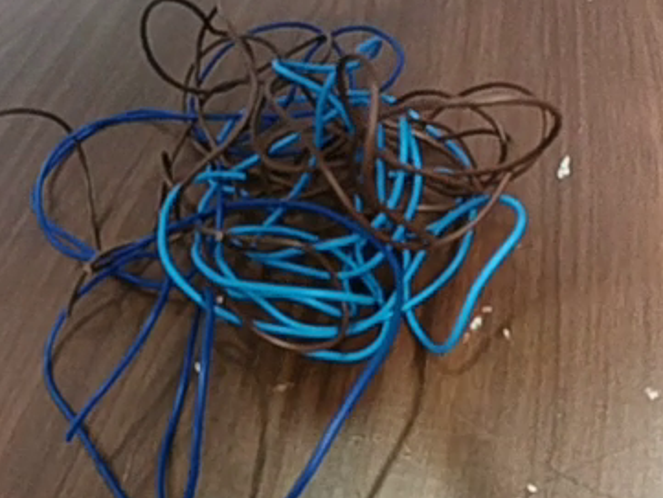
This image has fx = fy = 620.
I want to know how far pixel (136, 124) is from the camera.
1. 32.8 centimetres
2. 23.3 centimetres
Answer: 2.
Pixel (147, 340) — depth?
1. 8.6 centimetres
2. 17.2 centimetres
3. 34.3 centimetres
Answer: 2.
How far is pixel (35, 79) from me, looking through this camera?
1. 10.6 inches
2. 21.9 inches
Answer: 1.
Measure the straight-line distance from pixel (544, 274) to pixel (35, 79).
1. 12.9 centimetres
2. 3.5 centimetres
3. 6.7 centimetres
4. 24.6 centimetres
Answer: 4.
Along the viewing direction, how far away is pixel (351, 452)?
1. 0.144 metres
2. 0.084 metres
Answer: 1.
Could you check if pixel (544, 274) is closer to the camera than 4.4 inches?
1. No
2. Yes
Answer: 1.
